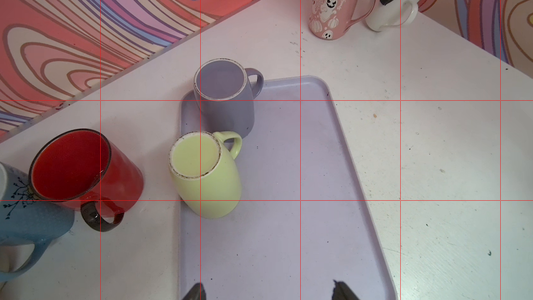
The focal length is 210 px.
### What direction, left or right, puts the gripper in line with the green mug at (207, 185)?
left

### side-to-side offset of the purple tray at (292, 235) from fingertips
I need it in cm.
right: 3.6

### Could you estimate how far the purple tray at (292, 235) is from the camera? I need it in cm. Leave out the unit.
30.3

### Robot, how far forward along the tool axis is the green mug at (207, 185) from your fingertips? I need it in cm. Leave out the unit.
14.5

